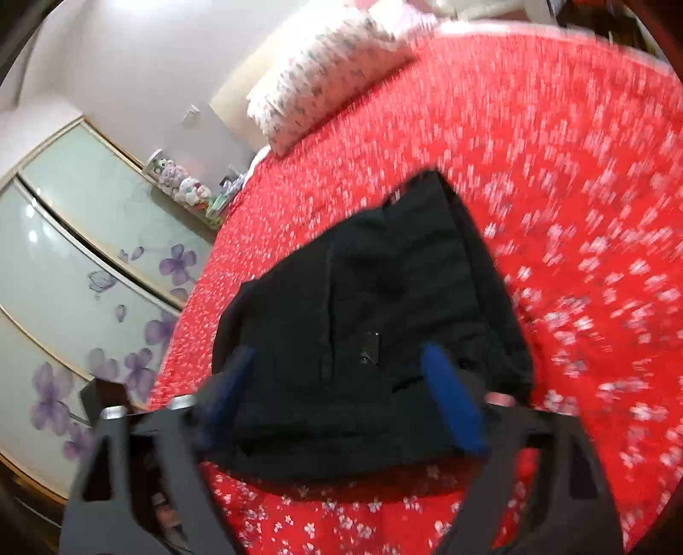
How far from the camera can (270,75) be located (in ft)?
2.820

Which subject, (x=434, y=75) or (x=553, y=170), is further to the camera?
(x=434, y=75)

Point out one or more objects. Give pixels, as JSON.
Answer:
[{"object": "wardrobe", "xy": [73, 273]}]

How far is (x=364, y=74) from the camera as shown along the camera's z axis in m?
0.720

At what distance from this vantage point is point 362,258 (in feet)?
0.649

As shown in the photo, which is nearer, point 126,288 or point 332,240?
point 332,240

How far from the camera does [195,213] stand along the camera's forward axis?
1912mm

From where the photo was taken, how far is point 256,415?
0.602 ft

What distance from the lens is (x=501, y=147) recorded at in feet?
0.730

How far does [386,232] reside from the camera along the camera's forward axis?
0.192 meters

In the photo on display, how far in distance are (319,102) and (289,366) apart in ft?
3.081

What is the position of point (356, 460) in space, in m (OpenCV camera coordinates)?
(0.008, 0.098, 0.118)

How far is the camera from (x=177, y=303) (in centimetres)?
167.7

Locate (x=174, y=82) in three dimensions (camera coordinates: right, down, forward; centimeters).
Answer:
(-121.4, -143.5, 122.7)

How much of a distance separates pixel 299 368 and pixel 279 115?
0.996m

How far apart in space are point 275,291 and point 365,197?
19.1cm

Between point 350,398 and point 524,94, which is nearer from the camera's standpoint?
point 350,398

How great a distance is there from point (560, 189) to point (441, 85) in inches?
16.86
